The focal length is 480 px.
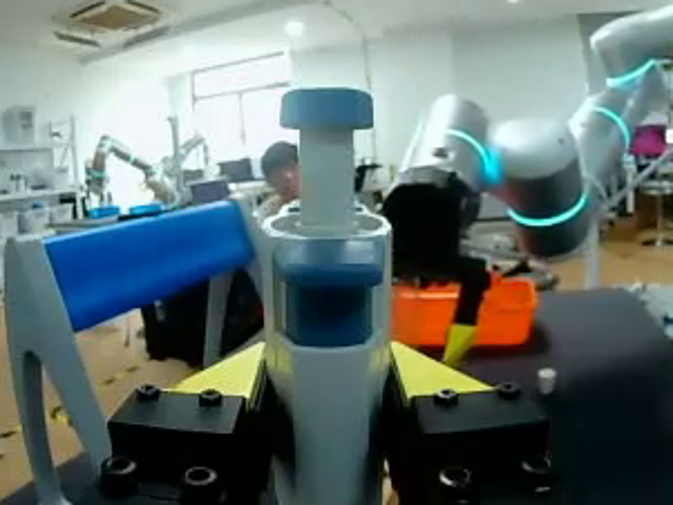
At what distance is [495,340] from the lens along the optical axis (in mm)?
705

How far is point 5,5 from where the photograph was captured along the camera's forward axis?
288.7 cm

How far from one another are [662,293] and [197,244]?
280.1 cm

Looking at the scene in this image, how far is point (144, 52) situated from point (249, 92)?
4.903 ft

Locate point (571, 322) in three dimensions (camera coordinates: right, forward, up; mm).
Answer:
(402, 748, -135)

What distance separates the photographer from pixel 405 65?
17.221ft

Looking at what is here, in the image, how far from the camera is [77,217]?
460.9 cm

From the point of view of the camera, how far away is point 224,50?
5.253m

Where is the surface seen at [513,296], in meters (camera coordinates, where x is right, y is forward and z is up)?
(0.309, 0.797, -0.084)

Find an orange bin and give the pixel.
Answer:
(490, 316)

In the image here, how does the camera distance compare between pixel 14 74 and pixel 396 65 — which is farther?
pixel 396 65

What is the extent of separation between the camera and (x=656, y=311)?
2151mm

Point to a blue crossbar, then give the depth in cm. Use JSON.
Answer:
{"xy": [135, 262], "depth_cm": 35.2}

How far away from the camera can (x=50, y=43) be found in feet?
13.653

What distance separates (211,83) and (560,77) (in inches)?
174.10

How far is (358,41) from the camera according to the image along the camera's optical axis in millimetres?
5315

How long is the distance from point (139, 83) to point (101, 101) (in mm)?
754

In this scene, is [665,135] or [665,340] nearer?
[665,340]

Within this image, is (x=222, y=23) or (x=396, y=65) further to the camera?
(x=396, y=65)
